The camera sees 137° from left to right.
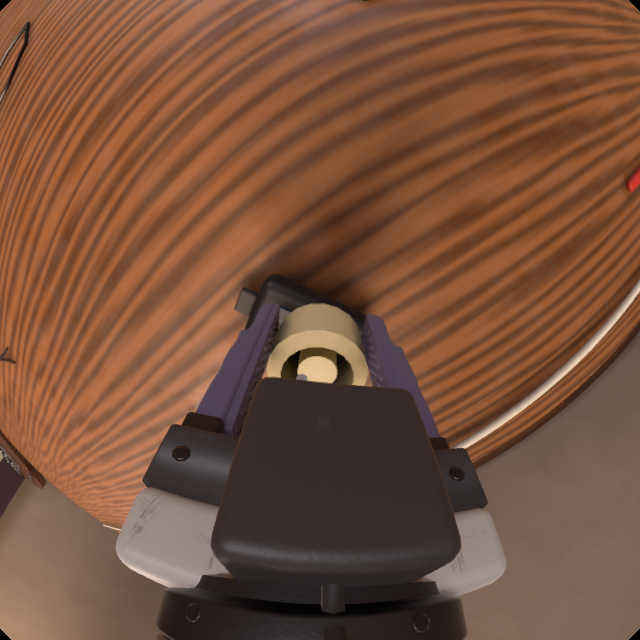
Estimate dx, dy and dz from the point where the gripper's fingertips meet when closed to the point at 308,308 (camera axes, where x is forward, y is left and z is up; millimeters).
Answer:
(-10, 8, 8)

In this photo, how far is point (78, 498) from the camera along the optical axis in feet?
1.943

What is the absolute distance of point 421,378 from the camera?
250mm

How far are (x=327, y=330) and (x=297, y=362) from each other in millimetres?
53

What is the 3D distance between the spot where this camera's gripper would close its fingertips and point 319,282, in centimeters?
5.1

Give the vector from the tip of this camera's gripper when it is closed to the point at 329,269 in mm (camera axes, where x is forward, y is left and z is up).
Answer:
(36, -6, 40)

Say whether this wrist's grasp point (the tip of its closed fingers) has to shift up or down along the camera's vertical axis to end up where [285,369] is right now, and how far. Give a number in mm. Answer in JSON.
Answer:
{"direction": "down", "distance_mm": 29}

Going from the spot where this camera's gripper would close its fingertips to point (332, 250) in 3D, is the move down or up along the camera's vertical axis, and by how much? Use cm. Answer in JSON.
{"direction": "up", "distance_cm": 5.3}

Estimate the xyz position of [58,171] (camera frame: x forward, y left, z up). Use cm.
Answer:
(15.3, 27.7, 15.7)

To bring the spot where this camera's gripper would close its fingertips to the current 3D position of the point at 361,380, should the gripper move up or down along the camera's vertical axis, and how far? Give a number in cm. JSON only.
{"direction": "down", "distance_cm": 3.3}

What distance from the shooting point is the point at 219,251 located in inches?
7.83

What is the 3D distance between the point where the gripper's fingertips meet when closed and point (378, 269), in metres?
0.070

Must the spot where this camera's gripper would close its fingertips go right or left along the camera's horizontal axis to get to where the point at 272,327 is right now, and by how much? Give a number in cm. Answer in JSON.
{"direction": "left", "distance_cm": 2.6}

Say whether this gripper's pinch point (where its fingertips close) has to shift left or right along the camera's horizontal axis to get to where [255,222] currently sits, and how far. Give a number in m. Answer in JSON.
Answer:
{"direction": "left", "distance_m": 0.050}

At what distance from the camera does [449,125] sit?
0.150 metres

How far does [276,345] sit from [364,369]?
1.92 inches

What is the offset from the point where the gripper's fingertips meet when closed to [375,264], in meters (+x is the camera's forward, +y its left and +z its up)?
(0.033, -0.042, 0.044)

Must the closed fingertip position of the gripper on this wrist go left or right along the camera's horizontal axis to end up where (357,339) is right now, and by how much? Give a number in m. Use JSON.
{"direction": "right", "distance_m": 0.020}

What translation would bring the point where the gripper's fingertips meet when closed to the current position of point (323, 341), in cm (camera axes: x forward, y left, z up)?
(-3.5, -0.1, -1.0)

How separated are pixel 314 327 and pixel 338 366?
0.052 metres
